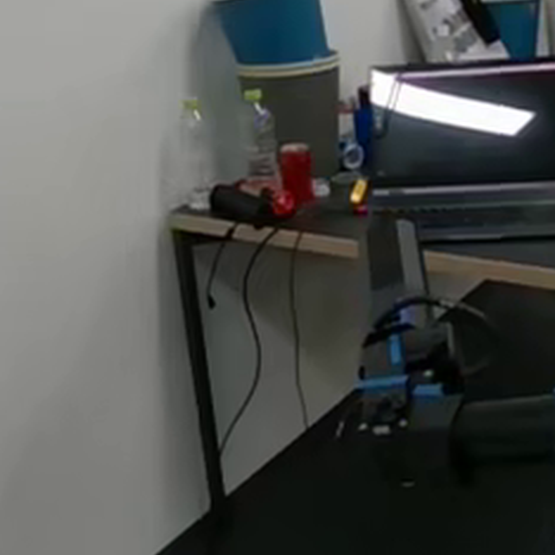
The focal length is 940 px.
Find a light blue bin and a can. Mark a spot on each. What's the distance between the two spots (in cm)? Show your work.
Light blue bin: pixel (276, 15), depth ~ 169.7 cm
Can: pixel (297, 169), depth ~ 165.3 cm
Difference across the image ~ 28.5 cm
Depth difference = 169.7 - 165.3 = 4.4 cm
Distance = sqrt(difference across the image**2 + depth difference**2) = sqrt(28.5**2 + 4.4**2) = 28.8 cm
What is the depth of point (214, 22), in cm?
176.4
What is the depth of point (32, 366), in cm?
150.8
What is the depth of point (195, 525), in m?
1.963
